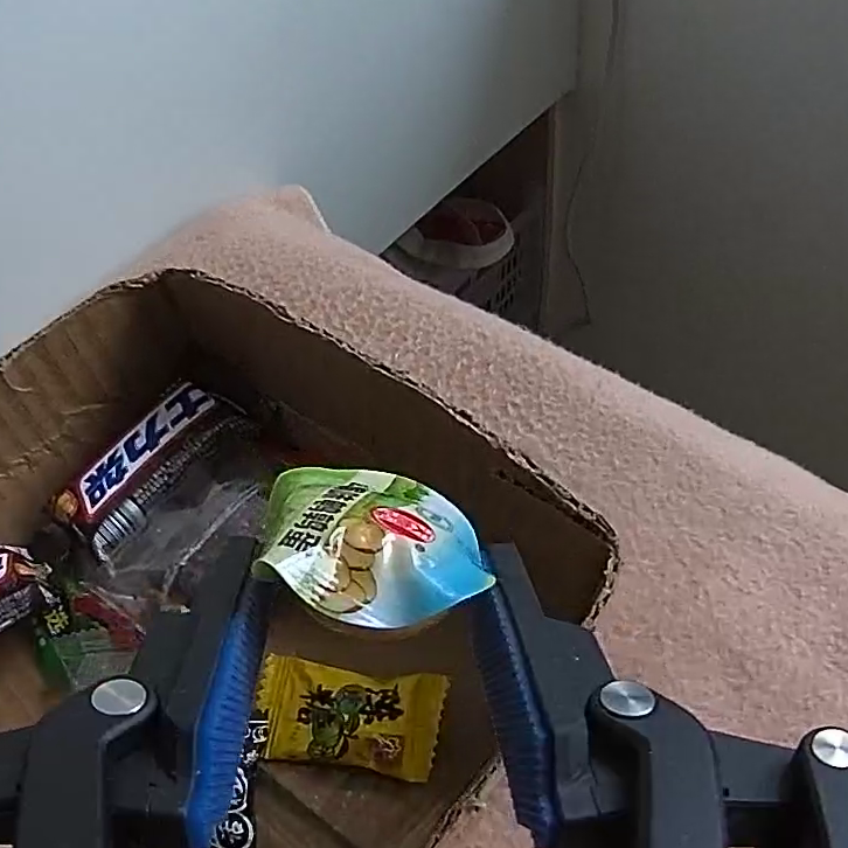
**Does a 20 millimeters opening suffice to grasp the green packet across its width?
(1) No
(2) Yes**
(1)

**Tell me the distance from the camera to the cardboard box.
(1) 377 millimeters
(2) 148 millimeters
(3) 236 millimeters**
(2)

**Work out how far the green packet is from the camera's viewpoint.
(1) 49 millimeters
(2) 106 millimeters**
(2)

